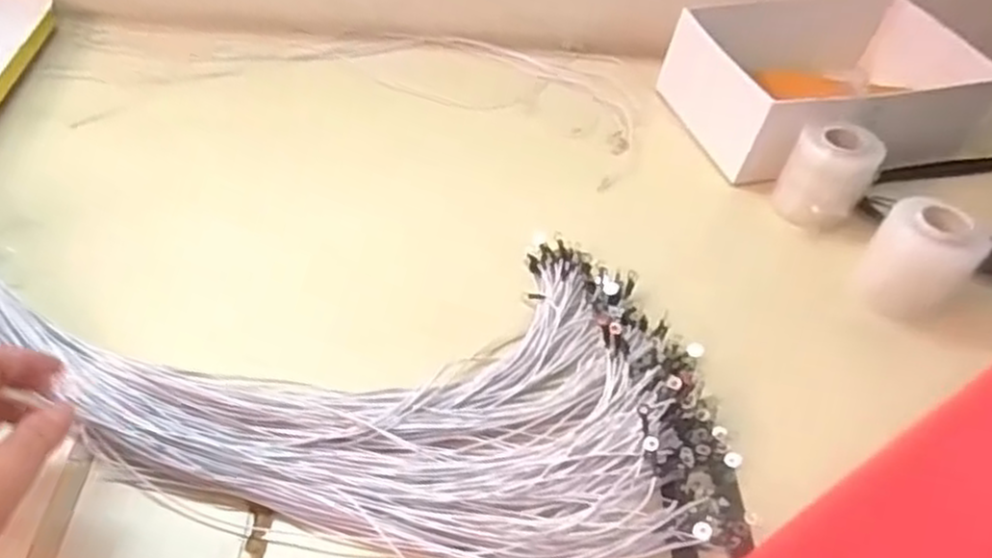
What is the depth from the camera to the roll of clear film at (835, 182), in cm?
58.0
